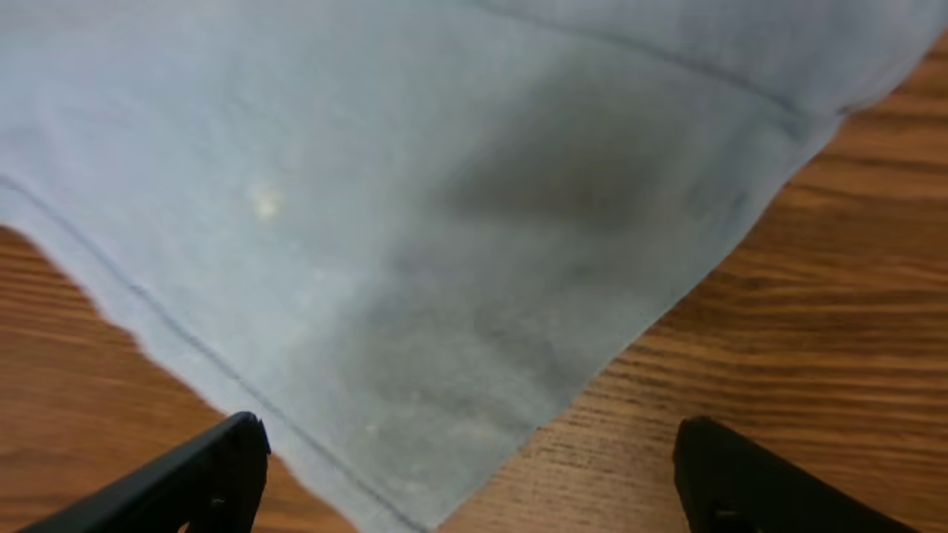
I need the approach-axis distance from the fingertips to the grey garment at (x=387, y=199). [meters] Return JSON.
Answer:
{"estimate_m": 0.051}
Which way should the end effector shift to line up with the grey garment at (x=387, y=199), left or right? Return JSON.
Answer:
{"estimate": "left"}
